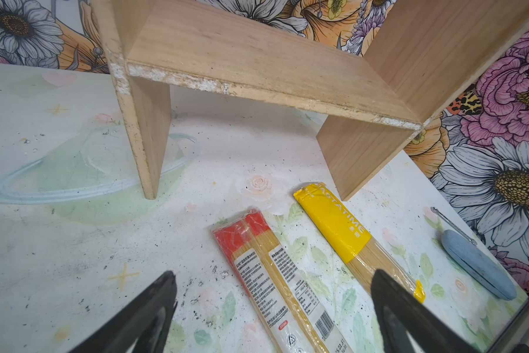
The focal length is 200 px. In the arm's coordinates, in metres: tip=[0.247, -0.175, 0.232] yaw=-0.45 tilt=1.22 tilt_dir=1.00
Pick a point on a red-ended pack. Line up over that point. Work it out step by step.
Red-ended pack: pixel (265, 275)
Where the gripper would land: (217, 334)
Offset right in the picture ~ 0.052 m
Offset up in the picture ~ 0.061 m
Picture right, in the arm's axes = (cos(yaw), sin(yaw)) = (cos(-0.45), sin(-0.45)) = (0.900, -0.435)
Picture up, in the arm's axes = (-sin(yaw), cos(yaw)) = (0.435, 0.900)
Move = offset right * picture right + offset up * picture up = 0.052 * (0.900, -0.435) + 0.061 * (0.435, 0.900) = (0.073, 0.032) m
Goal = tip + move = (0.247, -0.175) + (0.073, 0.032) = (0.320, -0.143) m
Length of the move = sqrt(0.073**2 + 0.032**2) = 0.080 m
Lined up before the move (within 0.02 m)? 0.080 >= 0.02, so no
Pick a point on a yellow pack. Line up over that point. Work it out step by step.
Yellow pack: pixel (336, 226)
Where the gripper would land: (217, 334)
Offset right in the picture ~ 0.187 m
Offset up in the picture ~ 0.150 m
Picture right, in the arm's axes = (cos(yaw), sin(yaw)) = (cos(-0.45), sin(-0.45)) = (0.900, -0.435)
Picture up, in the arm's axes = (-sin(yaw), cos(yaw)) = (0.435, 0.900)
Move = offset right * picture right + offset up * picture up = 0.187 * (0.900, -0.435) + 0.150 * (0.435, 0.900) = (0.234, 0.054) m
Goal = tip + move = (0.247, -0.175) + (0.234, 0.054) = (0.481, -0.121) m
Length of the move = sqrt(0.234**2 + 0.054**2) = 0.240 m
Lined up before the move (within 0.02 m)? 0.240 >= 0.02, so no
